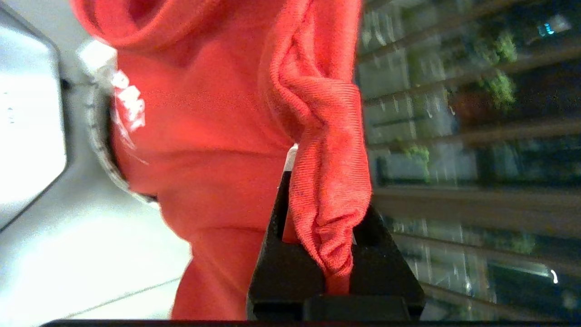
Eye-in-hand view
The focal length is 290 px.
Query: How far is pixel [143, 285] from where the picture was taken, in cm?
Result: 70.6 centimetres
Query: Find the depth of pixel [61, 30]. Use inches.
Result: 27.5 inches
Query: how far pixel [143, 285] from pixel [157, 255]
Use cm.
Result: 7.3 centimetres
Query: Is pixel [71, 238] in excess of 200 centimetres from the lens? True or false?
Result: false
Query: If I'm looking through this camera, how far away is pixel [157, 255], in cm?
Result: 72.5 centimetres
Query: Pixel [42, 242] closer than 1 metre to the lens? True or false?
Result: true
